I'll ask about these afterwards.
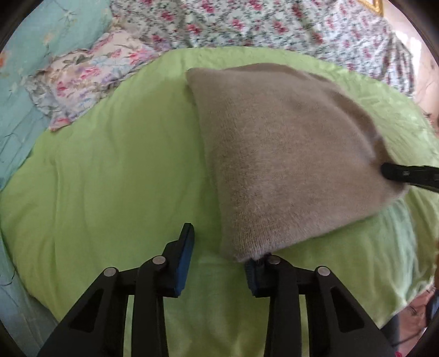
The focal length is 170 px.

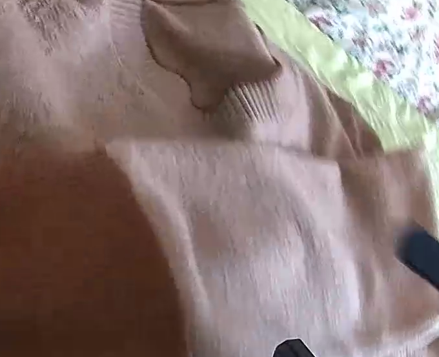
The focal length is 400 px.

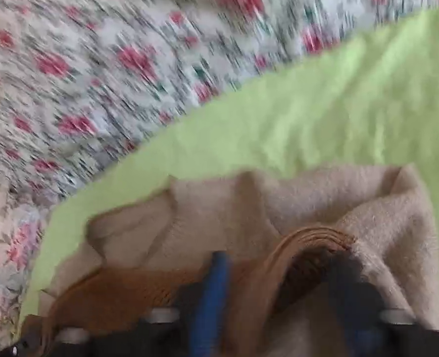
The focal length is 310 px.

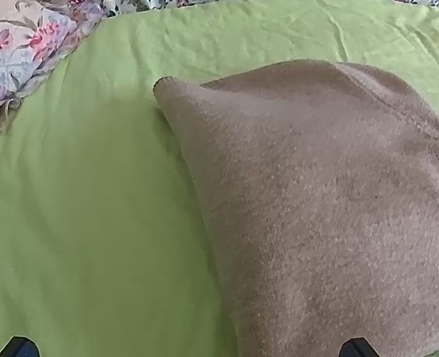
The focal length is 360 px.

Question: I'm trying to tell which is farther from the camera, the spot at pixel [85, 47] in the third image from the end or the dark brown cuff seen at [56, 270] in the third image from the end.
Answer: spot at pixel [85, 47] in the third image from the end

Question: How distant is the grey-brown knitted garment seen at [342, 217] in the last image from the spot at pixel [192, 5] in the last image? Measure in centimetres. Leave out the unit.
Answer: 51.4

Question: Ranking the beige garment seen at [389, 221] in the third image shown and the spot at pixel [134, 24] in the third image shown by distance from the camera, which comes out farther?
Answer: spot at pixel [134, 24] in the third image shown

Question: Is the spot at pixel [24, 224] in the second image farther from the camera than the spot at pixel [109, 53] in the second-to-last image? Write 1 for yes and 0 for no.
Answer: 0

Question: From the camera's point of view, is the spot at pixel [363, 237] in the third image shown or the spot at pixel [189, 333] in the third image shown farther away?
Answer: spot at pixel [363, 237] in the third image shown

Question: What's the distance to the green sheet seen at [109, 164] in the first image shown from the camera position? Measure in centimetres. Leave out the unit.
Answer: 18.4

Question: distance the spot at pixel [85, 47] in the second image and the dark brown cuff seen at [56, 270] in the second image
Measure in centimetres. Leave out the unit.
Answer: 11.8

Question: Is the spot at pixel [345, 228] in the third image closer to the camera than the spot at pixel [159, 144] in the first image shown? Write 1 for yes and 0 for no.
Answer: 1

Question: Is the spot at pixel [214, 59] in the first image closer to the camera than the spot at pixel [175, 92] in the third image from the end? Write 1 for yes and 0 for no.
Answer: 0

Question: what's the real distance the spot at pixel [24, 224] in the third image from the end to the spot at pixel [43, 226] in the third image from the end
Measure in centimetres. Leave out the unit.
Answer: 0.6

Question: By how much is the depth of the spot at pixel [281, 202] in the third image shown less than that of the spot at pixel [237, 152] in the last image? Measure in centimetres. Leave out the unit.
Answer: 6.6

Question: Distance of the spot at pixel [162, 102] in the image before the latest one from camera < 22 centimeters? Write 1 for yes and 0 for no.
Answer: 0

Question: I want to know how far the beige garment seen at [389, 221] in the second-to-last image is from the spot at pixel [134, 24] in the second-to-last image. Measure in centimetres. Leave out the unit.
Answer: 31.3

